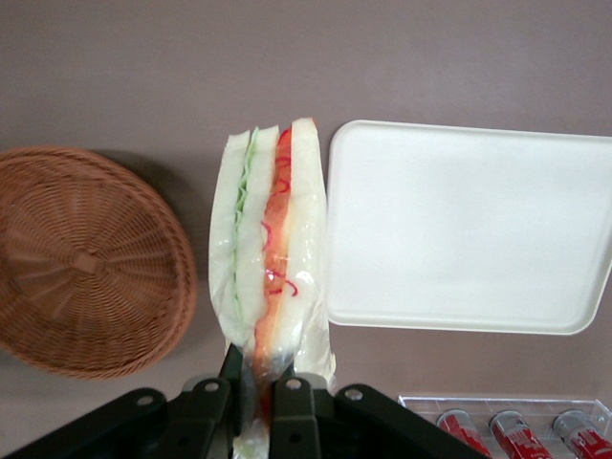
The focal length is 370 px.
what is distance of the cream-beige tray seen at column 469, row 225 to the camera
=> about 47.3 centimeters
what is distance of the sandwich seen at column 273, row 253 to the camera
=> about 14.1 centimeters
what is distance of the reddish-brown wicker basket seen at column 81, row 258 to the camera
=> about 46.6 centimeters
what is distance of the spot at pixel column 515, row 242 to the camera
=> about 48.1 centimeters
